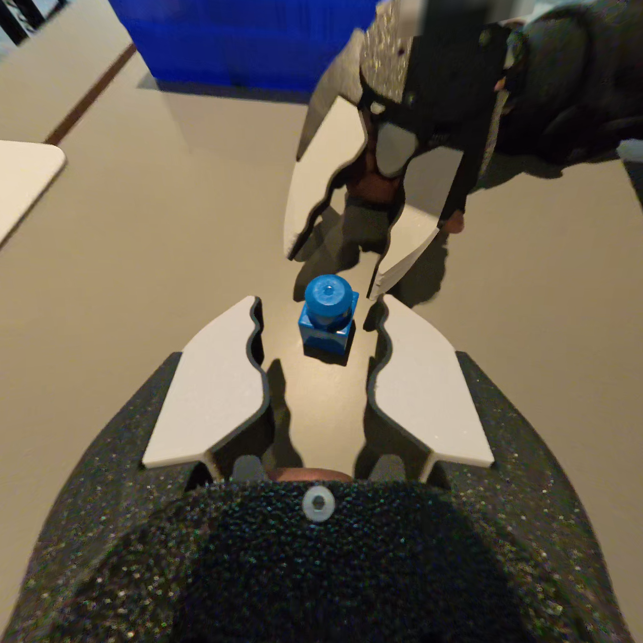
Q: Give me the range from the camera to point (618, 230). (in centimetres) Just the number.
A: 23.1
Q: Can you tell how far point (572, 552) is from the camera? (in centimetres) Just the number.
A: 4.8
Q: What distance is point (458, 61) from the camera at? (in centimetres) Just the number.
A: 13.6
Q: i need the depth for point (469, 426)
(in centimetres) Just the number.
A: 6.9
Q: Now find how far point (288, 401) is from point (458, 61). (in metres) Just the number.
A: 0.210
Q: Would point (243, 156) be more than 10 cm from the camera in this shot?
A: Yes
